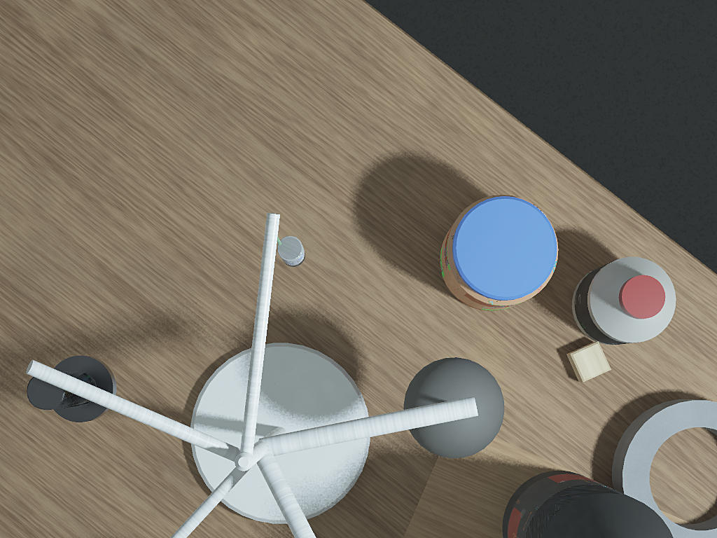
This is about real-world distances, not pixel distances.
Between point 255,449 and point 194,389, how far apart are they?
365mm

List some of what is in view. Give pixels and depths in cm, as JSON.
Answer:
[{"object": "bolt", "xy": [64, 398], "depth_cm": 80.3}, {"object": "cube", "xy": [588, 361], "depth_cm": 119.6}]

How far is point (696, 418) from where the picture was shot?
1.169 metres

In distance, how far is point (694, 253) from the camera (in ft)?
6.235

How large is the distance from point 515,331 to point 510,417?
2.61 inches

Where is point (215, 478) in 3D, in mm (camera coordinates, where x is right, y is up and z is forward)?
(-109, -159, 1199)

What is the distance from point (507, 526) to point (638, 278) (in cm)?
22.0

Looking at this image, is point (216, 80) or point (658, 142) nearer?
point (216, 80)

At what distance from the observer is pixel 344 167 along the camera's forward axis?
1.229 m

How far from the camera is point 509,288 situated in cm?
109.8

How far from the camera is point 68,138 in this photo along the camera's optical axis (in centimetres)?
123.0

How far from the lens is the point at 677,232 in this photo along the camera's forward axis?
1.902 meters

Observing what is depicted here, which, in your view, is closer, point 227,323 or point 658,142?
point 227,323

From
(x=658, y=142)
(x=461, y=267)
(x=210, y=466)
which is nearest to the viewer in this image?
(x=461, y=267)

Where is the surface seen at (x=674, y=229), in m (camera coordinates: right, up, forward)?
(0.381, 0.048, 1.902)

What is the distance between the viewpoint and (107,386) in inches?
35.43

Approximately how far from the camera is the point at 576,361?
1196 millimetres

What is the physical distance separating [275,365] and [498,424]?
0.233 m
